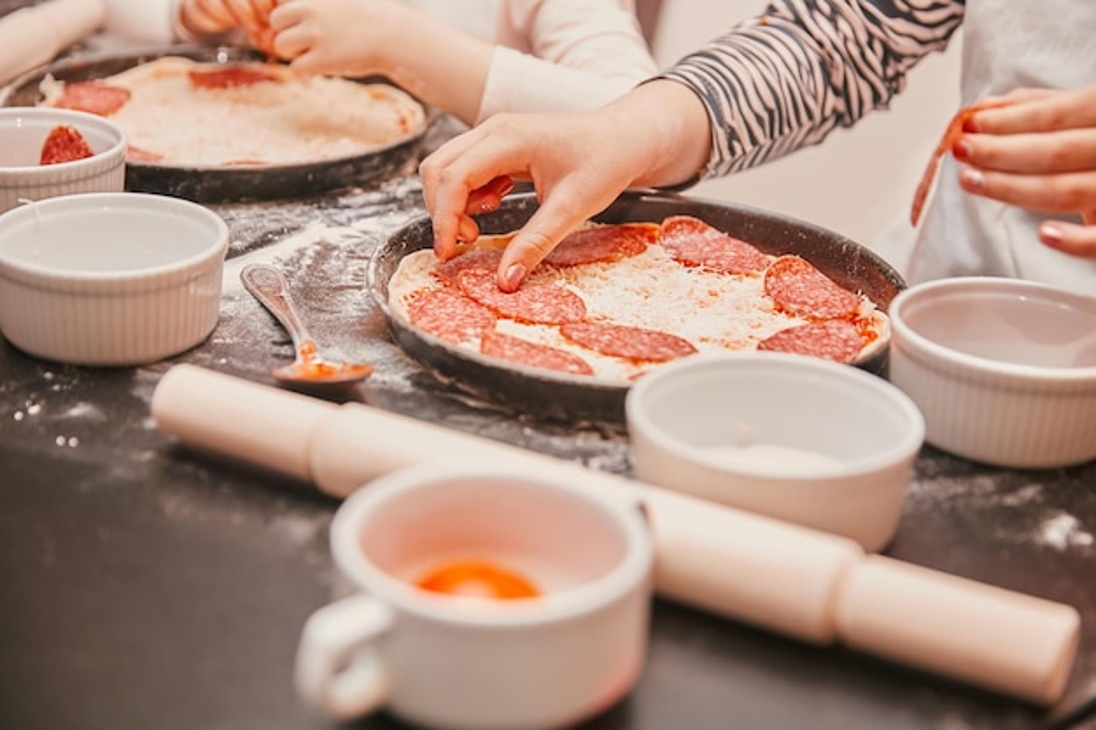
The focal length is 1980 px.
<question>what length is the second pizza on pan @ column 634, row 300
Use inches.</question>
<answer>9.5 in</answer>
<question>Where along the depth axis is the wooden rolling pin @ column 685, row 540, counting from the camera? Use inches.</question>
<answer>28.4 in</answer>
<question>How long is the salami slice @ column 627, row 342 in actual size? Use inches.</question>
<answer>2.5 in</answer>
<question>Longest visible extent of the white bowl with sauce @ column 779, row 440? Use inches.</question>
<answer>4.6 in</answer>
